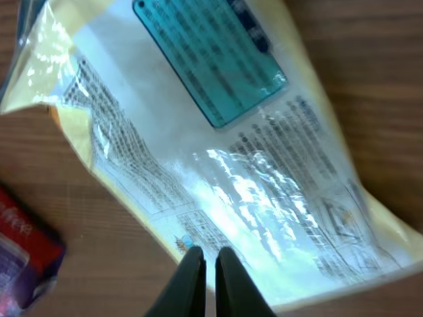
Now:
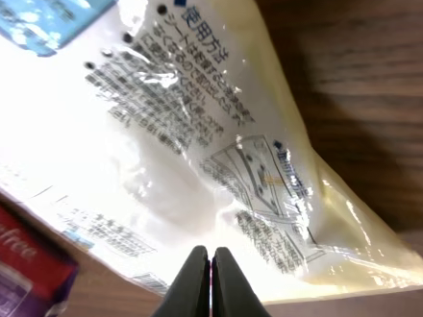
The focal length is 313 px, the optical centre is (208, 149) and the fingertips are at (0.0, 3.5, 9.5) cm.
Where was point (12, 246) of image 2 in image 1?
[13, 222]
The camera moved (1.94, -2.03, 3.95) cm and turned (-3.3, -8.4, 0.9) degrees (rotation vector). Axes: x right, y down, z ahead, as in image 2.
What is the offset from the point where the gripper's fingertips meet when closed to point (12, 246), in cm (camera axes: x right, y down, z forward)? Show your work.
In image 1: (13, 222)
Lens distortion: small
Corrected for the turn = (13, 222) rotated by (3.3, 8.4, -0.9) degrees = (74, 201)
Shift in x = 74 - 12 = 62 px
Pixels from centre = 74 - 208 = -134 px
Depth = (focal length * move right - pixels from centre * move ahead) / shift = (313 * 1.94 - (-134) * 3.95) / 62 = (607.22 - (-529.3)) / 62 = 1136.52 / 62 = 18.3 cm
Right of the camera ≈ -11.6 cm
Down from the camera ≈ 5.8 cm
Offset = (right, down, depth) - fingertips = (-11.6, 5.8, 18.3) - (0.0, 3.5, 9.5) = (-11.6, 2.3, 8.8) cm
Between the fingers? no
